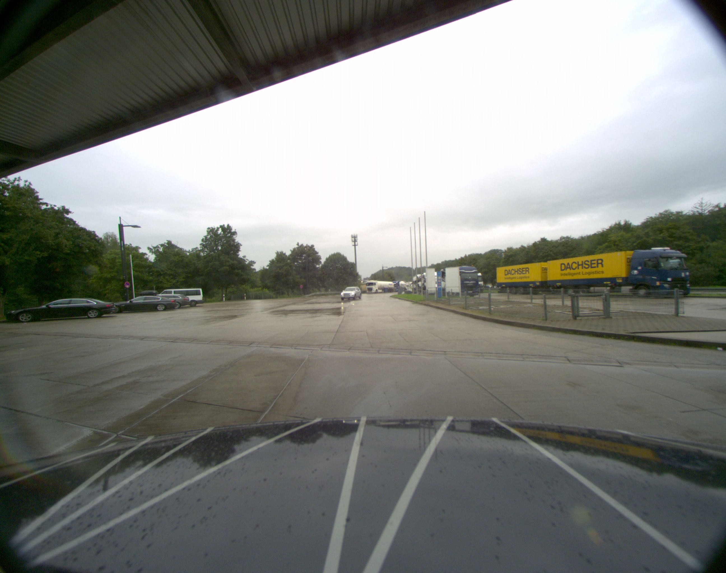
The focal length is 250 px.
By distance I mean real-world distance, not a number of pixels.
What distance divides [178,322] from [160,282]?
35371 mm

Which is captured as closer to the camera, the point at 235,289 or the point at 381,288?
the point at 235,289

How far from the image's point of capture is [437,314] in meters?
14.4

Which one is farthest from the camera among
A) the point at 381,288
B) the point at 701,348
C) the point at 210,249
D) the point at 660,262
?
the point at 381,288

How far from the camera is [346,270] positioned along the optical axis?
2803 inches

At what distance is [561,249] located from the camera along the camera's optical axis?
46.9 metres

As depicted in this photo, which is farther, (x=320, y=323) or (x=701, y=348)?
(x=320, y=323)

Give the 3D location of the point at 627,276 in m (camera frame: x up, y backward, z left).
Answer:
(1.13, -21.60, -22.32)

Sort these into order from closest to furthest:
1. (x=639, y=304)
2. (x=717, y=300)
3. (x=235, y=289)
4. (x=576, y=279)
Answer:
1. (x=639, y=304)
2. (x=717, y=300)
3. (x=576, y=279)
4. (x=235, y=289)

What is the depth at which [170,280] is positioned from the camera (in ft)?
123

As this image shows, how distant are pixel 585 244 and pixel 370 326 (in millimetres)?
47322

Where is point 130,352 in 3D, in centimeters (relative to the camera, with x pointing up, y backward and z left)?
(-184, -736, 675)

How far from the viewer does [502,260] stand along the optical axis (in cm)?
6609

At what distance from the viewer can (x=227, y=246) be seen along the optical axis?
4171cm

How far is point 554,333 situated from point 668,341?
7.34 ft

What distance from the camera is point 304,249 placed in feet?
194

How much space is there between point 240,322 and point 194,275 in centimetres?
3899

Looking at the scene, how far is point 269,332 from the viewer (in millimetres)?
9700

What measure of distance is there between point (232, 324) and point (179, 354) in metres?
5.53

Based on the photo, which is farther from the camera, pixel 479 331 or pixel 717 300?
pixel 717 300

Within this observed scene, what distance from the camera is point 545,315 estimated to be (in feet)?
35.2

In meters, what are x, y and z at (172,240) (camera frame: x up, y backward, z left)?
(14.41, -75.52, 56.88)

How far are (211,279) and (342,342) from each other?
136 ft
